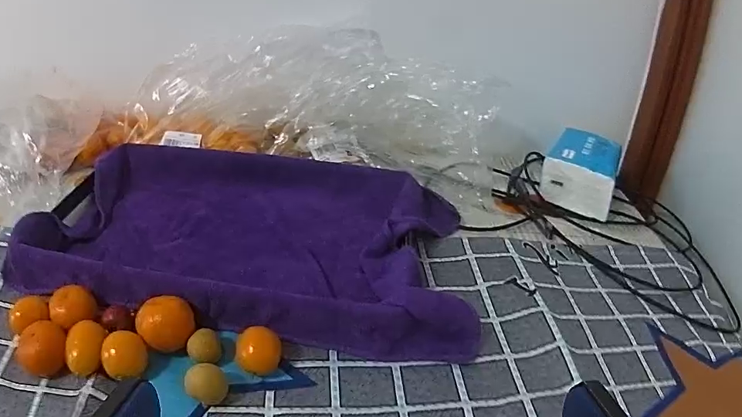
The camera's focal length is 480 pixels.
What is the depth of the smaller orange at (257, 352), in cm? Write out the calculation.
True size ≈ 3.2 cm
Edge pixels: (255, 374), (261, 326)
Apparent size = √((261 − 255)² + (374 − 326)²) = 48 px
Depth = focal length × true size / apparent size = 480 × 3.2 / 48 = 32.0 cm
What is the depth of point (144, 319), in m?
0.295
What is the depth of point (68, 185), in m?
0.438
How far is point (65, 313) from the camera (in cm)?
29.6
